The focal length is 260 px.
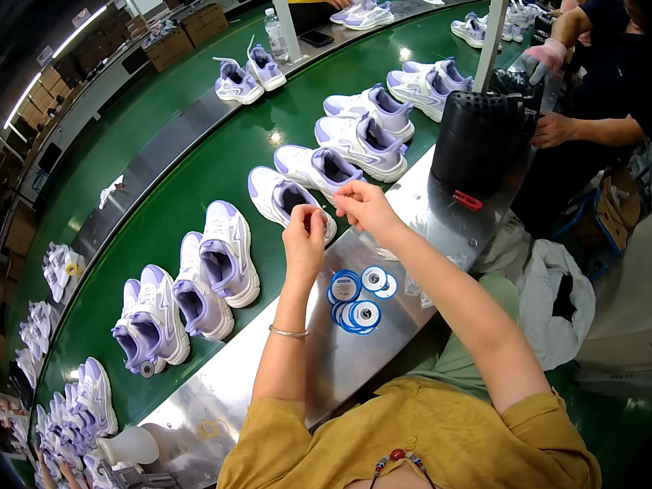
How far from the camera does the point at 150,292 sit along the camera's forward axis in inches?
19.28

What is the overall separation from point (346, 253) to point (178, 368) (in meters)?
0.483

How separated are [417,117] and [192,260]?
67.8 cm

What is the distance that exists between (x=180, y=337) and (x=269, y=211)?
356 mm

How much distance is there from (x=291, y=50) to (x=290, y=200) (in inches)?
25.33

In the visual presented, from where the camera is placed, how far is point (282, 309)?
36.7 cm

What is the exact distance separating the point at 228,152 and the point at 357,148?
38.6 cm

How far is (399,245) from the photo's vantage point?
0.339 m

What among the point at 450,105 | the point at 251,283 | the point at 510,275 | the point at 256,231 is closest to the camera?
the point at 450,105

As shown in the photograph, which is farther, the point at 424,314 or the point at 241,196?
the point at 241,196

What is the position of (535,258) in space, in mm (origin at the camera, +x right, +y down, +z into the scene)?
(943, 73, 866)

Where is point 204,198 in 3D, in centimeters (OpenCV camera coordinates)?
(-33.3, -12.4, 63.6)

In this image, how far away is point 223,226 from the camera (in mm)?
509

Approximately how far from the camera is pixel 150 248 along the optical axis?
609mm

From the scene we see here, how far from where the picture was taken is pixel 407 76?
1.940 feet

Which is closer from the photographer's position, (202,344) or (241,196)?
(202,344)

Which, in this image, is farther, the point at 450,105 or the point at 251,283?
the point at 251,283

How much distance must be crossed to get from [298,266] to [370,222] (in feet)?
0.387

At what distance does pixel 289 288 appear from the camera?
0.368 metres

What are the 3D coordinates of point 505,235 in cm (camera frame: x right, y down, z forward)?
(76.2, -3.1, 89.3)

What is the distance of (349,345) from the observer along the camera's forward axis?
1.438 ft

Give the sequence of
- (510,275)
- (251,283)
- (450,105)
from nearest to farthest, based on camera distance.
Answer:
(450,105), (251,283), (510,275)

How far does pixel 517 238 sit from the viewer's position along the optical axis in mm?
923
